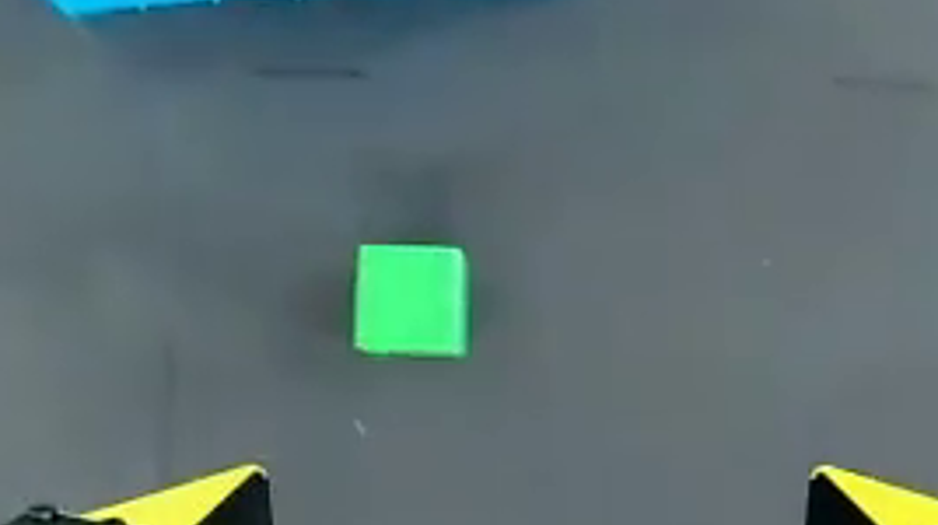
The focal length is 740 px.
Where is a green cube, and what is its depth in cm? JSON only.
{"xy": [407, 281], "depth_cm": 20.1}
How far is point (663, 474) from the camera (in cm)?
21.8
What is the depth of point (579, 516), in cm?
21.4
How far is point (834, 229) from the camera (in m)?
0.239
